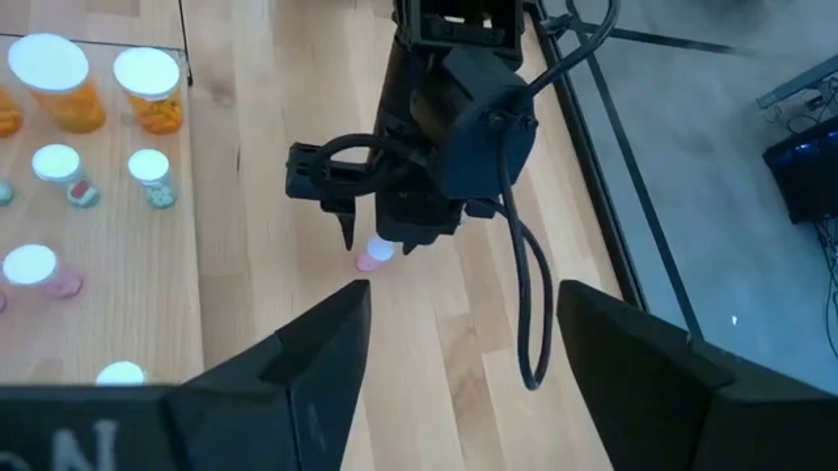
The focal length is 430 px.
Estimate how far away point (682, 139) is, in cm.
233.5
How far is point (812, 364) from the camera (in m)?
2.097
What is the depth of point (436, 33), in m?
0.249
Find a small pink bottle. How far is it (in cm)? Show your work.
Location: (33, 268)
Endpoints: (38, 287), (50, 250)
Apparent size = sqrt((50 - 38)**2 + (287 - 250)**2) = 39 px
Physical size ~ 2.5 cm
Distance = focal length * physical size / apparent size = 430 * 2.5 / 39 = 27.6 cm
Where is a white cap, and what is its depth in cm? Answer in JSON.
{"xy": [47, 60], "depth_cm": 31.0}
